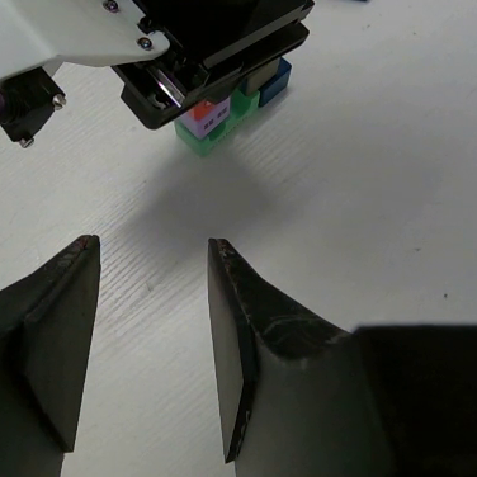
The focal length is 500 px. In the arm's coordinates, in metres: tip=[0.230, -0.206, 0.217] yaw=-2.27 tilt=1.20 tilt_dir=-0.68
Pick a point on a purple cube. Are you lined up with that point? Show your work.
Purple cube: pixel (202, 127)
Going straight down, the gripper lands at: (182, 309)
Offset right in the picture ≈ 0.017 m
Offset up in the picture ≈ 0.114 m
Picture right, in the arm's axes = (cos(yaw), sin(yaw)) = (cos(-2.27), sin(-2.27)) = (-0.644, -0.765)
Picture up, in the arm's axes = (-sin(yaw), cos(yaw)) = (0.765, -0.644)
Move = offset right * picture right + offset up * picture up = 0.017 * (-0.644, -0.765) + 0.114 * (0.765, -0.644) = (0.076, -0.086) m
Goal = tip + move = (0.230, -0.206) + (0.076, -0.086) = (0.306, -0.292) m
Distance to move = sqrt(0.076^2 + (-0.086)^2) = 0.115 m
Lined up (within 0.02 m)? 0.115 >= 0.02, so no
